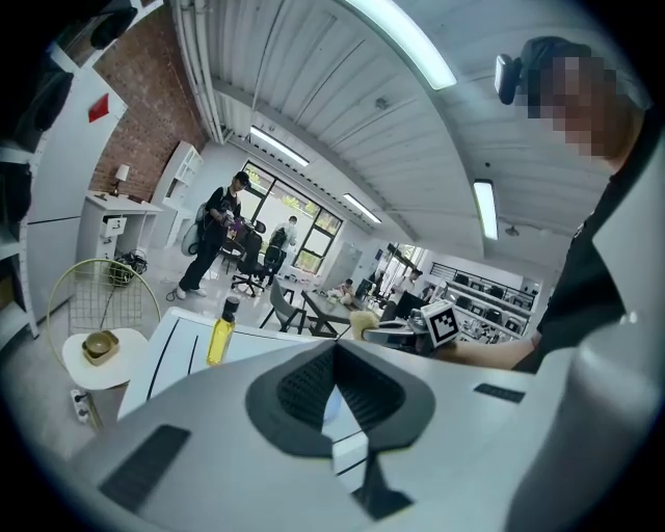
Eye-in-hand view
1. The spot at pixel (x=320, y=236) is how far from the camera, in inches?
Approximately 180 in
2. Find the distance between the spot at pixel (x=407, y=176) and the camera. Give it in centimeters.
Approximately 220 cm
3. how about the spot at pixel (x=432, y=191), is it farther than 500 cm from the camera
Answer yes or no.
No
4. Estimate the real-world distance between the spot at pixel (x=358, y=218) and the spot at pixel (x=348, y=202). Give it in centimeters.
Approximately 67 cm
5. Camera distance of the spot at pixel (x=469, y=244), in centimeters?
Approximately 292 cm
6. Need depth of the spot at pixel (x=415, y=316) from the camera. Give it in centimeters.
Approximately 32 cm
